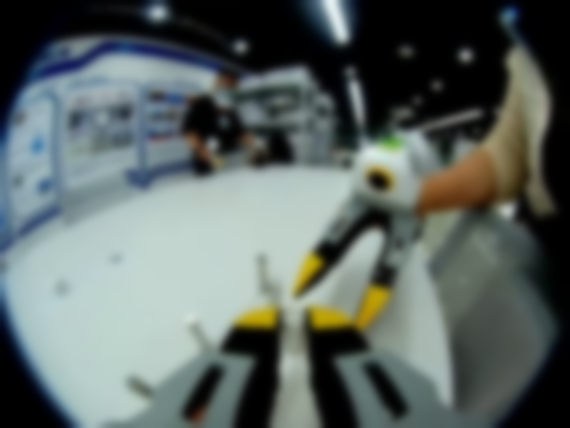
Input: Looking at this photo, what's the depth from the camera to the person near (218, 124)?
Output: about 124.7 centimeters
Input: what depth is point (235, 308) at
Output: about 22.4 centimeters
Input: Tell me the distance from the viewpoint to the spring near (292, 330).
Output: about 10.6 centimeters
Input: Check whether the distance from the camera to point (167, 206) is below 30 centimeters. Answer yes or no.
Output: no
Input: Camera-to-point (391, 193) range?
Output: about 16.0 centimeters
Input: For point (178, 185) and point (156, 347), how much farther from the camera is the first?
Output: about 84.2 centimeters
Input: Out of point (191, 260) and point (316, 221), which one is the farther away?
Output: point (316, 221)
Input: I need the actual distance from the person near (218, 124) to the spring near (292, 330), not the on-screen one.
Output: about 148.3 centimeters
